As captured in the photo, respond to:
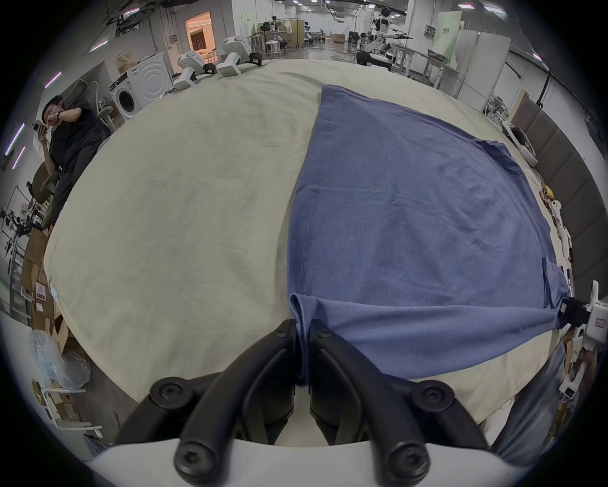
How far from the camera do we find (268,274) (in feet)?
0.435

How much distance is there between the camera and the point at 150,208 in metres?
0.160

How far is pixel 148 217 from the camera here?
15.5 cm

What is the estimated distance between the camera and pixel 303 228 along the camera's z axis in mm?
147

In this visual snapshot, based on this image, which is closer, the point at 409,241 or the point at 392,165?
the point at 409,241

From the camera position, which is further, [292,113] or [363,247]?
[292,113]

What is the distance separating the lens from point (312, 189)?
164mm

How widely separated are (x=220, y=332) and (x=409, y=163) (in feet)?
0.883

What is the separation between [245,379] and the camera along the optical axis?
0.171ft

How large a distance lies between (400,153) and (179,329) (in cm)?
30.8

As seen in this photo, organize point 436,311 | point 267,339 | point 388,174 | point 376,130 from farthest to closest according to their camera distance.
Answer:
point 376,130 → point 388,174 → point 436,311 → point 267,339

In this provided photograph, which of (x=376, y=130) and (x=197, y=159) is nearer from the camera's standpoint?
(x=197, y=159)

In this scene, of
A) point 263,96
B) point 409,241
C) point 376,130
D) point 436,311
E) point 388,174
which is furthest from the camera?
point 263,96

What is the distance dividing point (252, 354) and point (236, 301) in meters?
0.063

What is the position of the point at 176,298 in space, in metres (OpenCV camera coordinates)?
(-0.106, 0.045, 0.121)

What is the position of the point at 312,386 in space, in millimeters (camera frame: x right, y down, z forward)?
(5, 81, 81)

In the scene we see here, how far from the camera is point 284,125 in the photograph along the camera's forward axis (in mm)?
216

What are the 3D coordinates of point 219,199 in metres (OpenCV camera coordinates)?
(-0.083, -0.044, 0.161)

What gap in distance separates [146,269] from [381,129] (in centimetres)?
34.8

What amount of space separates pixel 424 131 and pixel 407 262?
0.903 ft

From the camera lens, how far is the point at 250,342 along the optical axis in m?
0.112

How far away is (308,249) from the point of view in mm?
139

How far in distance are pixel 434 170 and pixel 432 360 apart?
0.226 m
